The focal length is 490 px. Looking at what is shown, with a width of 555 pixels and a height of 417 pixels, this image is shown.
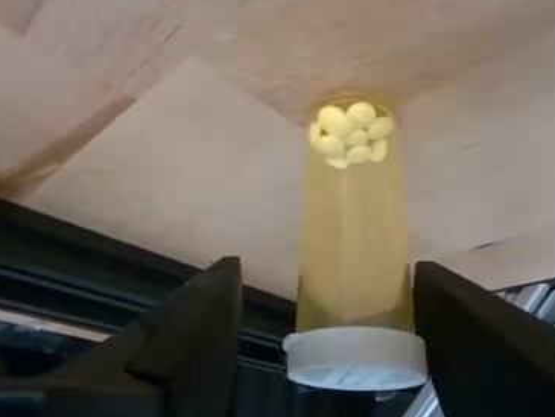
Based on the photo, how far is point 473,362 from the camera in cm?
7.7

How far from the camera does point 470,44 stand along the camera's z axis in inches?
4.07

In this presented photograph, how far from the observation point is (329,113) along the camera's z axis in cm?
11.0

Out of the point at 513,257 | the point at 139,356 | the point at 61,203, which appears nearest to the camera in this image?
the point at 139,356

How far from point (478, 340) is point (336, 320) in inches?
0.99

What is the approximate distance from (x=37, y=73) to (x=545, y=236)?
0.181 meters

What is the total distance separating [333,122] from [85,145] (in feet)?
0.247

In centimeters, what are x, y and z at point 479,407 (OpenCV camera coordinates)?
(3.1, 3.1, 7.6)

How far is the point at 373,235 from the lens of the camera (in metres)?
0.097

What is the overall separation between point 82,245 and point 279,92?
0.349 ft

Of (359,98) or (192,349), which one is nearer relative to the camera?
(192,349)

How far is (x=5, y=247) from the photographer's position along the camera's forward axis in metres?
0.166

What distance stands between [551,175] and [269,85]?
0.094 metres

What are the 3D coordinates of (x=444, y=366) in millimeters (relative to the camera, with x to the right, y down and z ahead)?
(30, 28, 88)

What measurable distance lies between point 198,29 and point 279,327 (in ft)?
0.542

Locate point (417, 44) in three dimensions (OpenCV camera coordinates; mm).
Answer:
(30, -35, 104)

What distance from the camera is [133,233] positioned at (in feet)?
0.635

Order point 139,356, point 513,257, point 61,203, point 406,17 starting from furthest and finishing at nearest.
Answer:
point 513,257
point 61,203
point 406,17
point 139,356

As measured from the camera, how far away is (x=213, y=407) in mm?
83

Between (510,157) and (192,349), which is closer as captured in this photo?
(192,349)

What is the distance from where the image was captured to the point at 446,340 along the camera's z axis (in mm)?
87

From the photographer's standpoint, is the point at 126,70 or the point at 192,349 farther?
the point at 126,70

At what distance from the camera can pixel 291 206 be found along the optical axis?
0.171 metres
